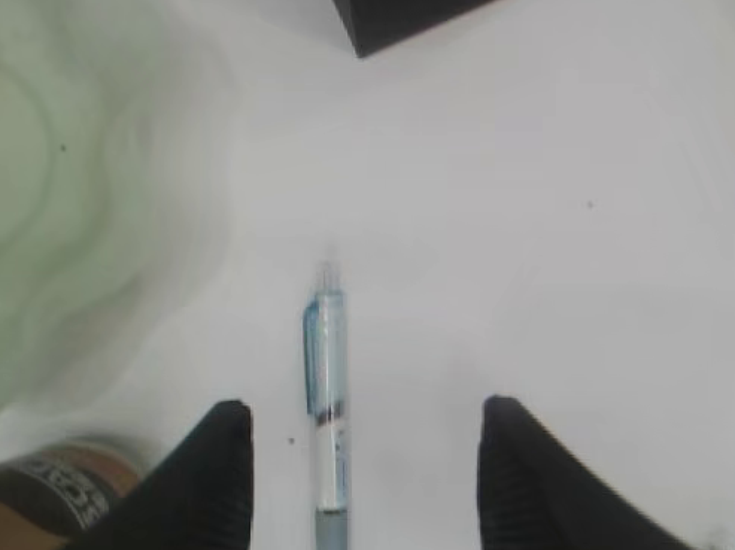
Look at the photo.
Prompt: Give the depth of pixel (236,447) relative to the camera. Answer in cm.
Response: Approx. 10.4 cm.

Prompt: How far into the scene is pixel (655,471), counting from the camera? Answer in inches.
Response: Approx. 11.1 in.

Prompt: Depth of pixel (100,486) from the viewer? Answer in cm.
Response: Approx. 24.4 cm.

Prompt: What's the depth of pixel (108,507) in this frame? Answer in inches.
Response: Approx. 9.4 in.

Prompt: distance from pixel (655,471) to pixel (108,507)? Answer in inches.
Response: Approx. 7.7 in.

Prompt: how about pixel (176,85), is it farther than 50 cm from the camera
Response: No.

